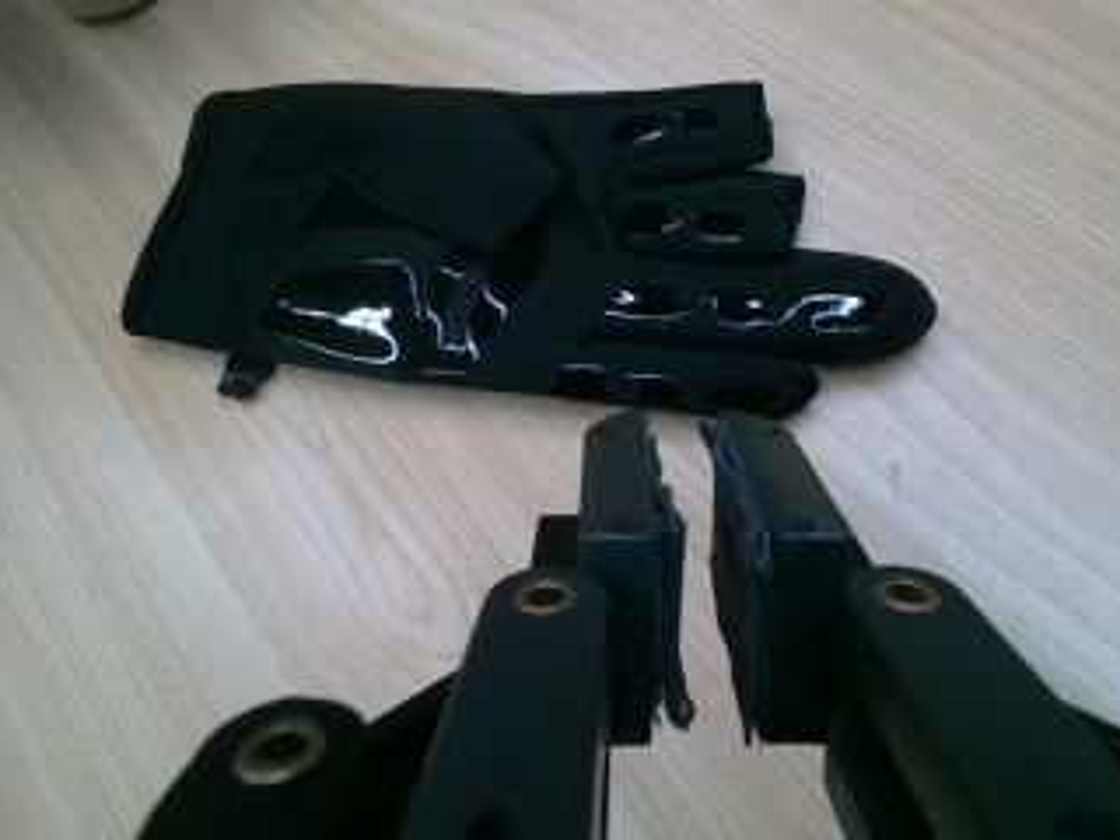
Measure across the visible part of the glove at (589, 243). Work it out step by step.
True size ~ 19.8 cm
Endpoints: (155, 226), (837, 253)
Apparent size = sqrt((837 - 155)**2 + (253 - 226)**2) = 683 px
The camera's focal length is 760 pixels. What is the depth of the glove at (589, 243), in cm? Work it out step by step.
Distance from the camera = focal length * true size / apparent size = 760 * 19.8 / 683 = 22.0 cm
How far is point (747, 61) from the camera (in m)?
0.23
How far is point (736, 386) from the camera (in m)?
0.19
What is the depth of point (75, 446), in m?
0.21
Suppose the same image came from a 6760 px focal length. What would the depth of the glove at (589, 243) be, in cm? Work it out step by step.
Distance from the camera = focal length * true size / apparent size = 6760 * 19.8 / 683 = 196.0 cm
